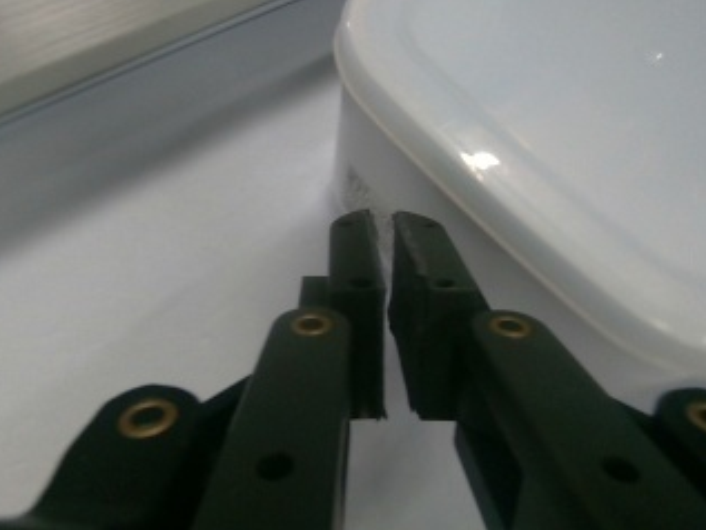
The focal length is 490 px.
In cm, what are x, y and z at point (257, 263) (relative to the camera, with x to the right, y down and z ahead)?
(-2.8, 0.0, 14.2)

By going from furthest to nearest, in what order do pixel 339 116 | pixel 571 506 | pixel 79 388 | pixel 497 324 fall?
pixel 339 116, pixel 79 388, pixel 497 324, pixel 571 506

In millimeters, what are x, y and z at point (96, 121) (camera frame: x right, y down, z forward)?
(-84, -47, 158)

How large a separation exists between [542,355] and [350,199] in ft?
0.31

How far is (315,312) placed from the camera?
81 mm

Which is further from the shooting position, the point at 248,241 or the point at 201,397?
the point at 248,241

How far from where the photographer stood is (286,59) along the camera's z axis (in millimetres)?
183

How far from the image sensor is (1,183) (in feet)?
0.47

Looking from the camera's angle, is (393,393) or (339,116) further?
(339,116)

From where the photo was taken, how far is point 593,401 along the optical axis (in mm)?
62

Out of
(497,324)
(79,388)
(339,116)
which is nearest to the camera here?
(497,324)

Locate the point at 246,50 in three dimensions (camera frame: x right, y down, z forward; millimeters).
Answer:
(-40, -81, 182)

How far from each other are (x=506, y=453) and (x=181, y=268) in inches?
4.09

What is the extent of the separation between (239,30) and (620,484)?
0.628 feet

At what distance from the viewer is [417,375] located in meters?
0.09

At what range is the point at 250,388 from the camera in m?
0.06

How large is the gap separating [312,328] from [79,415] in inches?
3.03

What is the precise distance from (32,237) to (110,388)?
5.2 cm

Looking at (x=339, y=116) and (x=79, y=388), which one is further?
(x=339, y=116)

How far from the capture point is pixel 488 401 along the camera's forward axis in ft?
0.23

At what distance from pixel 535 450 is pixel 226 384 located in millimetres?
88

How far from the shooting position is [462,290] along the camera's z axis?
8.3cm

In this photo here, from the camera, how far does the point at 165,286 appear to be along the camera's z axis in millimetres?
135
